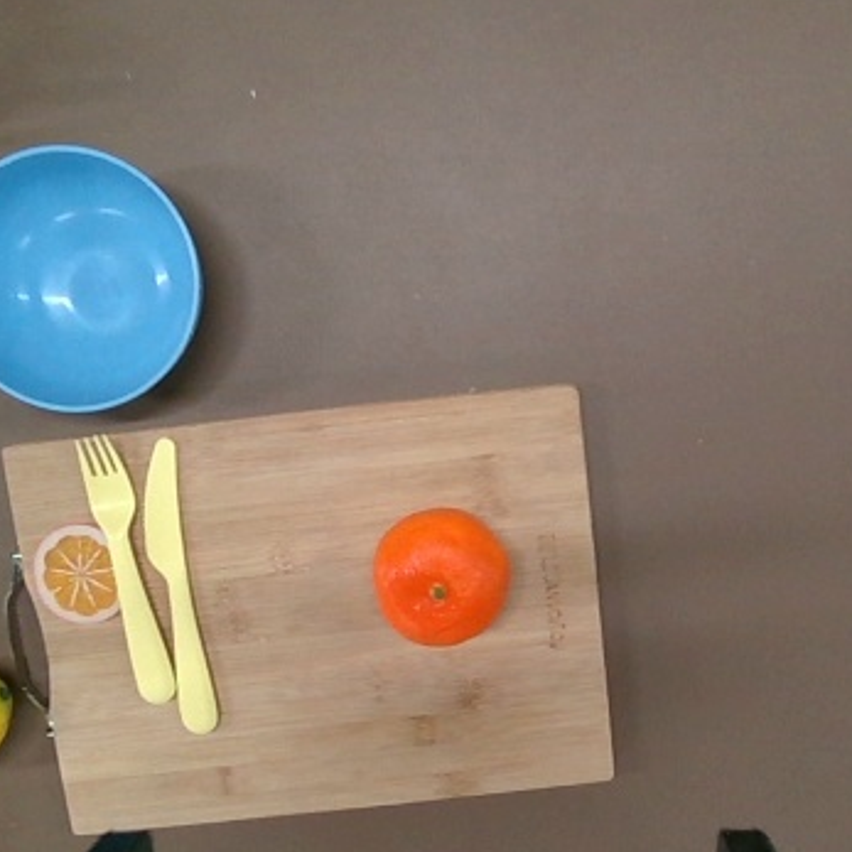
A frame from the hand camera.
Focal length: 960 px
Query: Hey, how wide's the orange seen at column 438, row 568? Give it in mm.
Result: About 71 millimeters, judging by the image.
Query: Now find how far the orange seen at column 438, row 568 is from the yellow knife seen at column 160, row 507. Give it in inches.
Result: Just about 6.7 inches.
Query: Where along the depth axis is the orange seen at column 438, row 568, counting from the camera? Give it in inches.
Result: I'd estimate 19.3 inches.
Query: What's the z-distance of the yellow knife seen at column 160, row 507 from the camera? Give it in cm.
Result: Roughly 53.9 centimeters from the viewpoint.
